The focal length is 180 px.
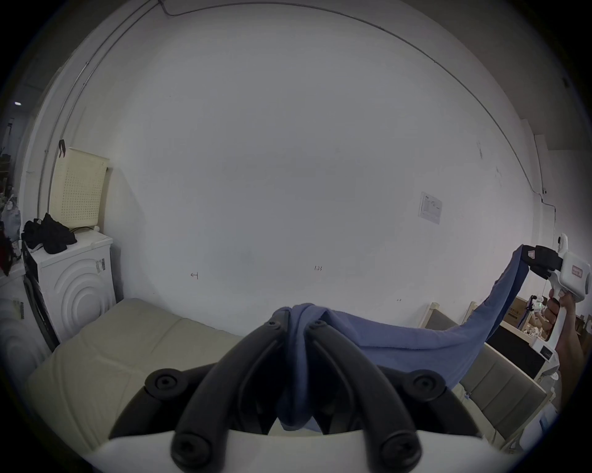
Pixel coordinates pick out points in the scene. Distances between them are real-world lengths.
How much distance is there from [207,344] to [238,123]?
1120mm

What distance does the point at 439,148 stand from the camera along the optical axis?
32.08 inches

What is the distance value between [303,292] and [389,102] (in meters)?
1.246

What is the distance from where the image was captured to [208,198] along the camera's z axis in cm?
79.1

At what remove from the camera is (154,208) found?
773mm

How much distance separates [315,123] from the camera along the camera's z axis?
770 mm

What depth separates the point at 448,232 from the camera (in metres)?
0.894

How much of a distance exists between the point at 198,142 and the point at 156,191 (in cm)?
36.3

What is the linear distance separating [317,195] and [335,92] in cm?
62.5

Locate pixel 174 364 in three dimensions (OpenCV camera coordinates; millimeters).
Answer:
(-499, 524, 477)

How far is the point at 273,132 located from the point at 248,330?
1083 mm

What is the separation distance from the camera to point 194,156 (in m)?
0.753

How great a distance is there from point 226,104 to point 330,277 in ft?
3.606

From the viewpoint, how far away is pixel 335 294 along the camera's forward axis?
89.3 cm

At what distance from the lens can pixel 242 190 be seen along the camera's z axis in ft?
2.615

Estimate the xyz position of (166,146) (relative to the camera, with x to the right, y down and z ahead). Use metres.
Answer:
(-0.736, -0.518, 0.728)

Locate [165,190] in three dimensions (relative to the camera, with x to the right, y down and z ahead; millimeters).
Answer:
(-719, -257, 765)

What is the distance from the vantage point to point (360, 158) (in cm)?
80.7
